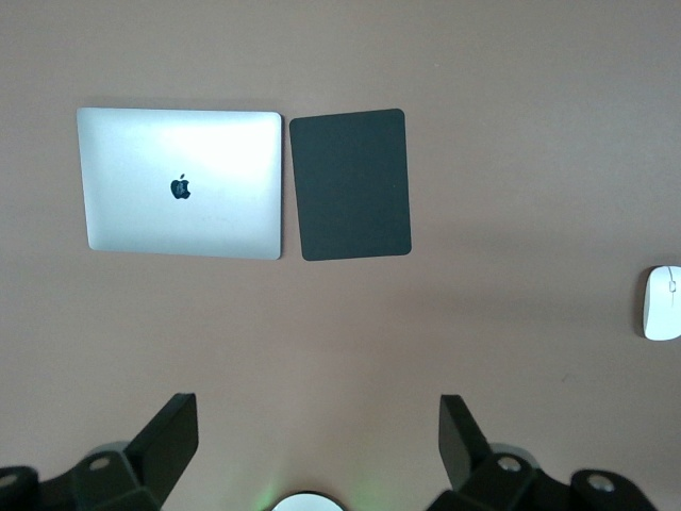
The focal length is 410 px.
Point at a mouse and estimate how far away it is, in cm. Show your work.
Pixel: (663, 292)
Edge pixels: (661, 266), (661, 340)
Span in pixels = 340 − 266 = 74 px
Real span ≈ 11.1 cm
Distance from the camera = focal length × real span / span in pixels = 410 × 11.1 / 74 = 61.5 cm
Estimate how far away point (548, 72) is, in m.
0.555
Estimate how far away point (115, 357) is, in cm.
68.5
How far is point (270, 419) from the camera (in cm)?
69.0
